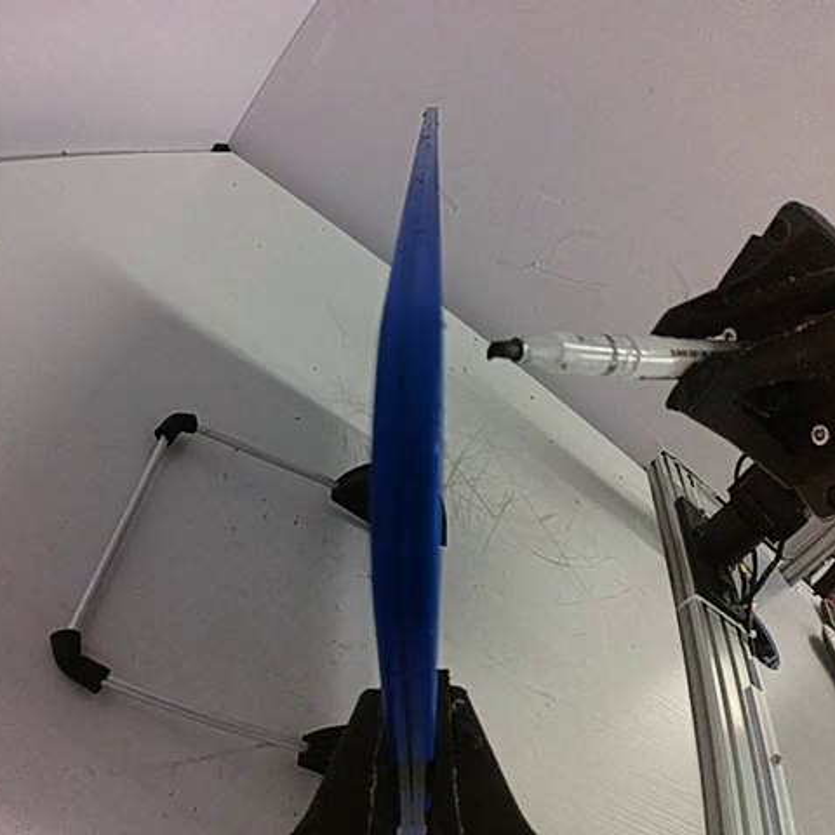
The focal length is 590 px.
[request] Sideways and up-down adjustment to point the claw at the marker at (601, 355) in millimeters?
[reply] right: 37 mm and up: 46 mm
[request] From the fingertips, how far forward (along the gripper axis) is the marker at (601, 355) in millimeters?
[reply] 47 mm
